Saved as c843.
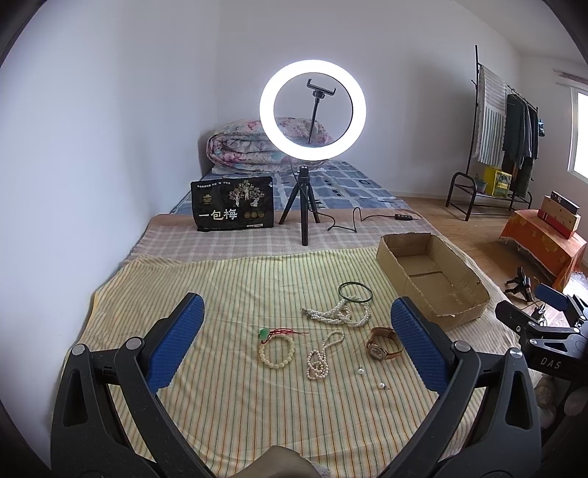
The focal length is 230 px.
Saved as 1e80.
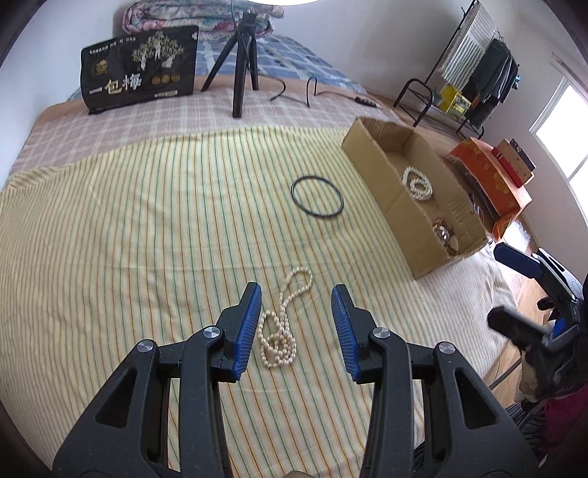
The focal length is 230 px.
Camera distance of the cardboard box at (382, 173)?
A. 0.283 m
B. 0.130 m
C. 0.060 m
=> A
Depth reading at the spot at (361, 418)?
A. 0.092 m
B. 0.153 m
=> B
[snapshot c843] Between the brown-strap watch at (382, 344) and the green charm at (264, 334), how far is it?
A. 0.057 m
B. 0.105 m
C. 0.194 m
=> C
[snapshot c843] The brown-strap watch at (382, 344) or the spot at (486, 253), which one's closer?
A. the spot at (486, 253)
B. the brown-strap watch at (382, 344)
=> B
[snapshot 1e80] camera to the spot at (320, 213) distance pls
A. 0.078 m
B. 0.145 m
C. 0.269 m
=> C
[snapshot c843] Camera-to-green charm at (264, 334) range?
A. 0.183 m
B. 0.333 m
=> B
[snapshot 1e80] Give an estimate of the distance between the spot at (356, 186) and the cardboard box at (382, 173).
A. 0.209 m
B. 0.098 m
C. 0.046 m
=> C
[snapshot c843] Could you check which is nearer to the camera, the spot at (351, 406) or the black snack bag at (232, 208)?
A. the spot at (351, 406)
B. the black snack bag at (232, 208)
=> A
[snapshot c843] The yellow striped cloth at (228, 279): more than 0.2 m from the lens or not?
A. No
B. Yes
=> B
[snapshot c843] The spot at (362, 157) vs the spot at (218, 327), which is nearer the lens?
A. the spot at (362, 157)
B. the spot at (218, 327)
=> B
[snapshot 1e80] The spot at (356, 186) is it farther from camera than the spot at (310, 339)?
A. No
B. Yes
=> B
